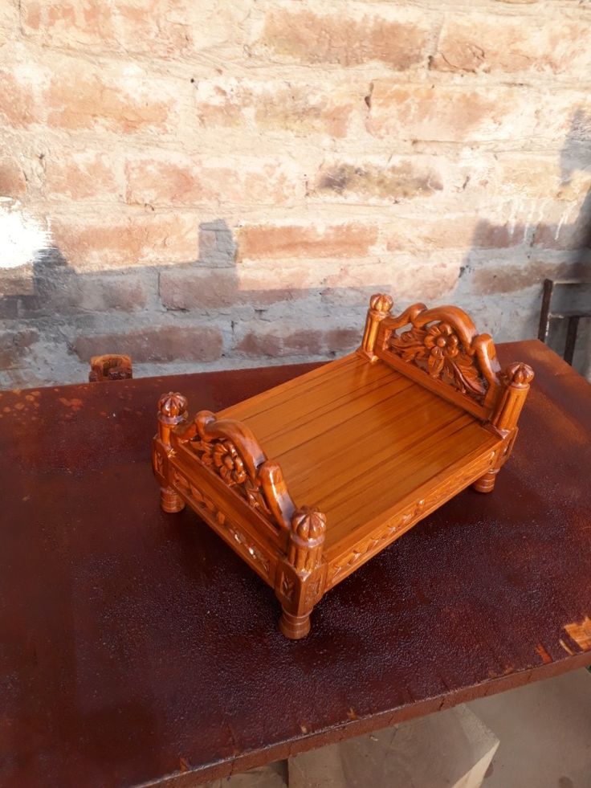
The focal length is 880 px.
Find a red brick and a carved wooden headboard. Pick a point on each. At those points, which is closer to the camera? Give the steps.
Red brick: at (450, 112), depth ≈ 117.3 cm
Carved wooden headboard: at (437, 353), depth ≈ 90.3 cm
Depths: 90.3 < 117.3
Answer: carved wooden headboard
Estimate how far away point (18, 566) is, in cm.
76.6
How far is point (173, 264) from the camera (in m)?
1.189
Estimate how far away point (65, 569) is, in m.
0.768
